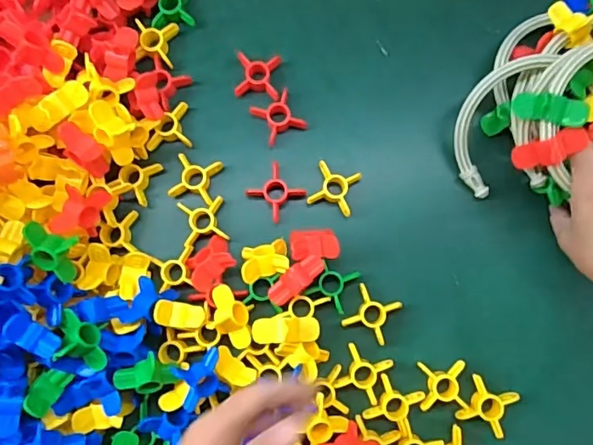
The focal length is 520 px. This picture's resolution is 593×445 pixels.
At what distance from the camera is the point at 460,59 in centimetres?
50.9

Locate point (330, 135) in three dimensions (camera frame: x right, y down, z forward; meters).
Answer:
(0.032, -0.084, 0.501)

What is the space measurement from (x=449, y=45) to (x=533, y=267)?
0.747 feet

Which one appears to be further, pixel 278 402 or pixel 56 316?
pixel 56 316

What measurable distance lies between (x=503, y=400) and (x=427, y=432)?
71 mm

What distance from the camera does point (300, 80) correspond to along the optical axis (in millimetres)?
505

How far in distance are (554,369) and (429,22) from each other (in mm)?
349

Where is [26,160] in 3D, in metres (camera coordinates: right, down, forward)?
(-0.223, -0.052, 0.430)

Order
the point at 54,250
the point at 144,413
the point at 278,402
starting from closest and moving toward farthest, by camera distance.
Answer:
the point at 278,402 → the point at 54,250 → the point at 144,413

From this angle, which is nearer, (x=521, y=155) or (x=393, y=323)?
(x=521, y=155)

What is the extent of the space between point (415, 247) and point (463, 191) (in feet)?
0.228

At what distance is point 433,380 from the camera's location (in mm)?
459

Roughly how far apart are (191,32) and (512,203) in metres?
0.351

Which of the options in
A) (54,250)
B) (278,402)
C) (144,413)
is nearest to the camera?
(278,402)

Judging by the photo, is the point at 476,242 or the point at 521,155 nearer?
the point at 521,155

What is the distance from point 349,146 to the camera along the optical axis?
50.1 cm

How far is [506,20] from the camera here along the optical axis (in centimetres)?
51.1

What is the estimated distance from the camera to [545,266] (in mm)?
480

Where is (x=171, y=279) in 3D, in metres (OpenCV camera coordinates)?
(-0.114, 0.052, 0.472)

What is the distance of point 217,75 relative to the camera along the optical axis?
508 millimetres

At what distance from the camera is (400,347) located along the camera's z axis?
18.89 inches

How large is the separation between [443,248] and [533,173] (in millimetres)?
102

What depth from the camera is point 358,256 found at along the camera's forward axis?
495 mm
